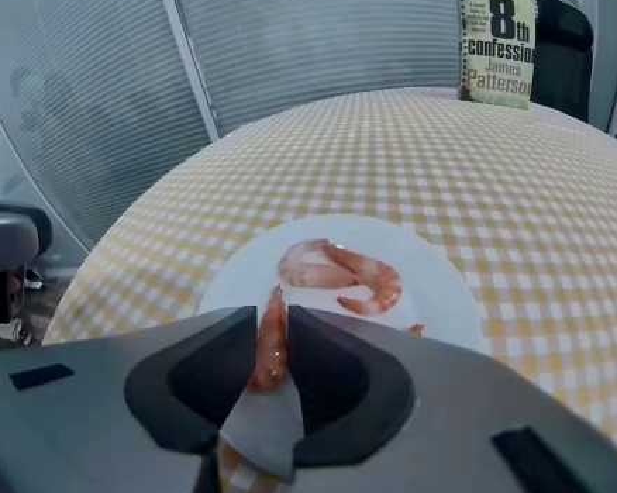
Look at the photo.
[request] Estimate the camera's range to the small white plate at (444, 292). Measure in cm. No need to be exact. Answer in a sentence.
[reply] By my estimate, the small white plate at (444, 292) is 12 cm from the camera.
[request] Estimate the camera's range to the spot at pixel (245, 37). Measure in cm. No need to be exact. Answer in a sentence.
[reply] By my estimate, the spot at pixel (245, 37) is 41 cm from the camera.
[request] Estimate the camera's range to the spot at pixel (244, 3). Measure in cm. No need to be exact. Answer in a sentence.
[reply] By my estimate, the spot at pixel (244, 3) is 33 cm from the camera.
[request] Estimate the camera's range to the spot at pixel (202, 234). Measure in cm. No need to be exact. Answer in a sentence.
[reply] By my estimate, the spot at pixel (202, 234) is 19 cm from the camera.
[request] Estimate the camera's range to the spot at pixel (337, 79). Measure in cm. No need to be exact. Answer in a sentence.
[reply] By my estimate, the spot at pixel (337, 79) is 54 cm from the camera.
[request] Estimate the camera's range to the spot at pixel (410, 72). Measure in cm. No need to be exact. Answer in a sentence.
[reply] By my estimate, the spot at pixel (410, 72) is 54 cm from the camera.
